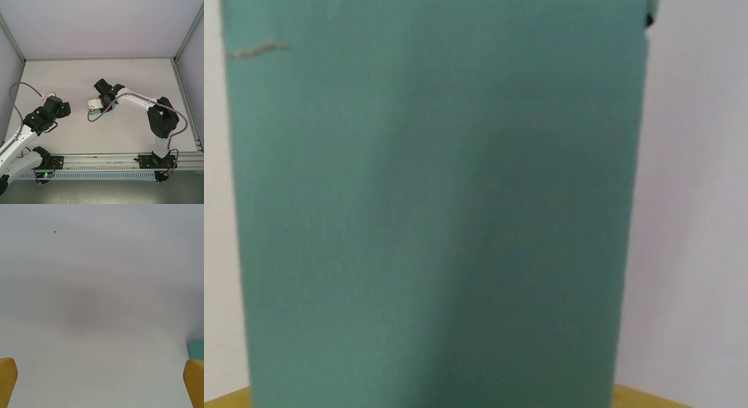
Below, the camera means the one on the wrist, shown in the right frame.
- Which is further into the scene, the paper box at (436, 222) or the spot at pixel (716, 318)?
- the spot at pixel (716, 318)
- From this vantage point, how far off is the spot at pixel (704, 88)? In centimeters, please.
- ~17.8 cm
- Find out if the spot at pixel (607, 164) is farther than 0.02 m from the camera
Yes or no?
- yes
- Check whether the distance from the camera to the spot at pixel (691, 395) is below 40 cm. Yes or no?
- yes
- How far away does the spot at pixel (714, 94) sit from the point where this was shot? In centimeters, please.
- ~18.1 cm
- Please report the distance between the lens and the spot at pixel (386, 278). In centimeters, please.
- ~5.2 cm
